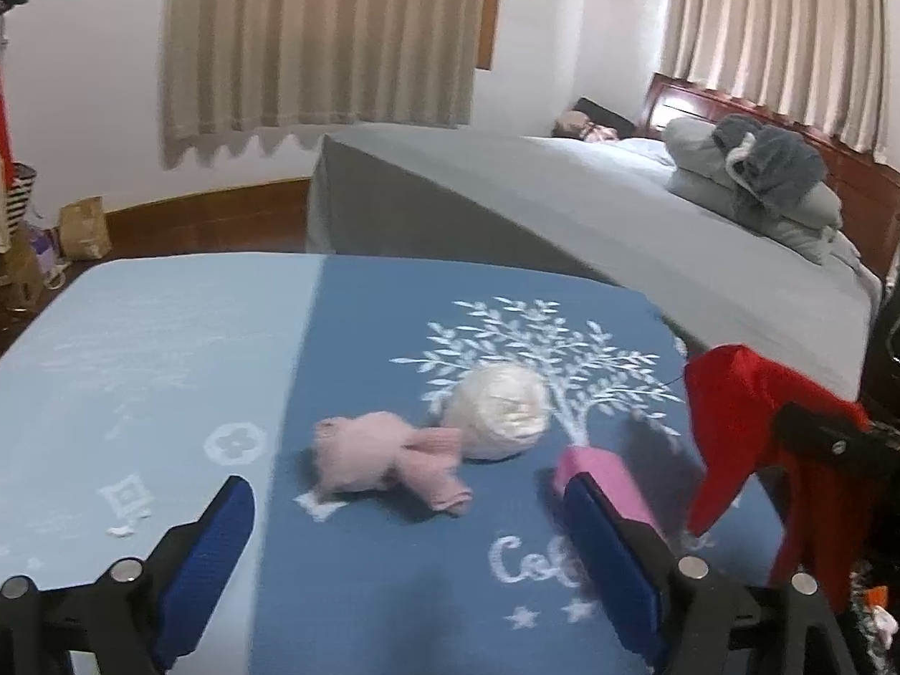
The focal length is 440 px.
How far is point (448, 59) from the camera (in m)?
1.856
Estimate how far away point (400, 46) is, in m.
1.706
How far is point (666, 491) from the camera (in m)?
0.213
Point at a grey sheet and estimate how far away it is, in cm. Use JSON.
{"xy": [570, 207], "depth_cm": 82.6}
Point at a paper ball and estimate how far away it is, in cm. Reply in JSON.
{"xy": [498, 408], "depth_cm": 21.1}
